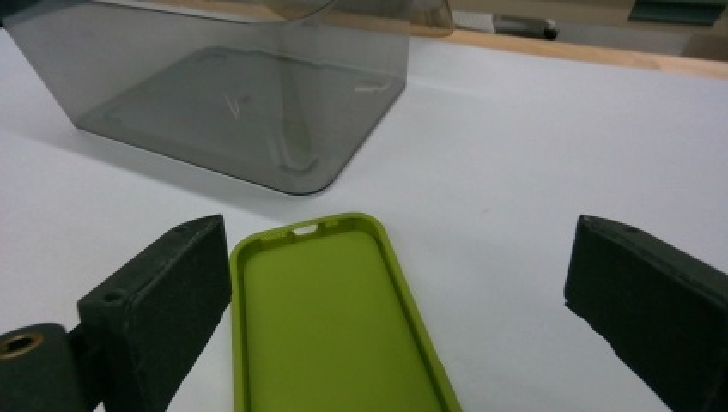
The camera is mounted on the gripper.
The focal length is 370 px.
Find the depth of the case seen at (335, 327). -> It's roughly 16.0 cm from the lens.
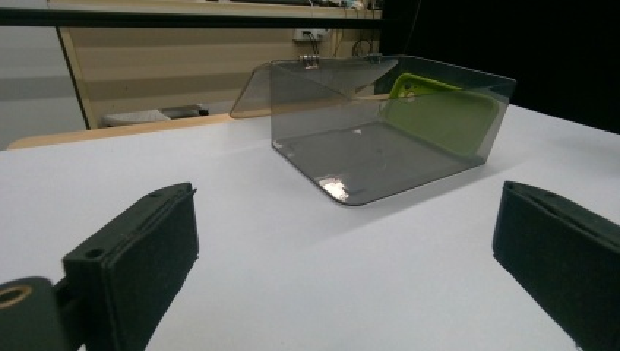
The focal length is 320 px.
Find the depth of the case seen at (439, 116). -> It's roughly 28.8 cm from the lens.
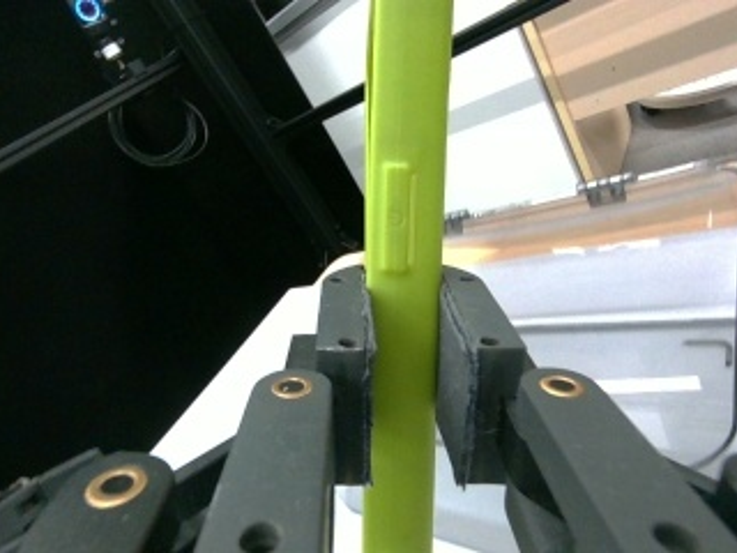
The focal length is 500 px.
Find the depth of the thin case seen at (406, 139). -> It's roughly 8.6 cm from the lens.
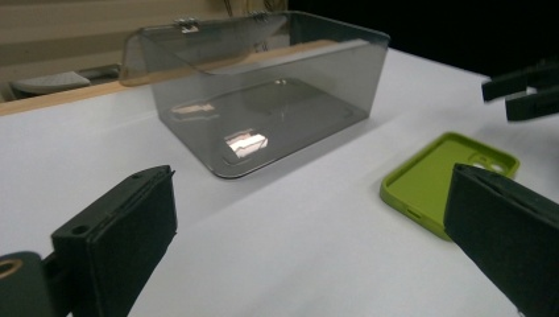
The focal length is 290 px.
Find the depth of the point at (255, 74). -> It's roughly 21.4 cm from the lens.
